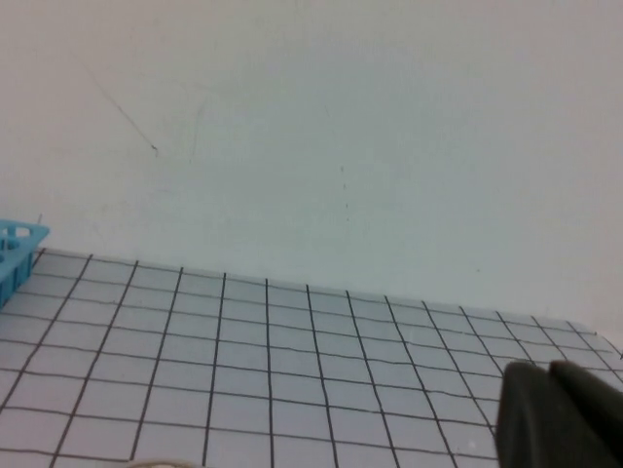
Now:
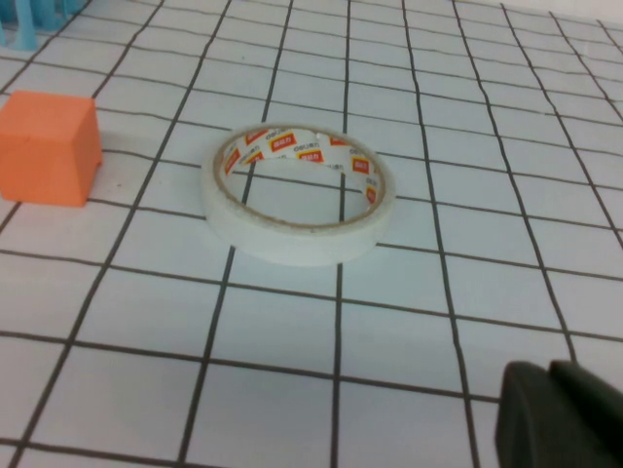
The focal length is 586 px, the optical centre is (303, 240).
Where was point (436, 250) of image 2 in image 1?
out of view
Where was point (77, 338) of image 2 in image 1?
out of view
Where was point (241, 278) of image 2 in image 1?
out of view
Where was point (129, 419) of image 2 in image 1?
out of view
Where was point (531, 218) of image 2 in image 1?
out of view
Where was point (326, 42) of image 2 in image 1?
[198, 348]
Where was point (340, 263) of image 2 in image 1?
out of view
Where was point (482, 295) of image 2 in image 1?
out of view
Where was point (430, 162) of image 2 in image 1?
out of view
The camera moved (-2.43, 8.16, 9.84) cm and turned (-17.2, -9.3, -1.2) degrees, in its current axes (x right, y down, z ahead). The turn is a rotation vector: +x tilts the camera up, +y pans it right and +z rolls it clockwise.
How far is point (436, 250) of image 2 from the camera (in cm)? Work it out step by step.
In image 1: out of view, so can't triangulate
Depth ≈ 28.0 cm
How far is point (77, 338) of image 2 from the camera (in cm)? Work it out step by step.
In image 1: out of view, so can't triangulate
Depth ≈ 21.3 cm
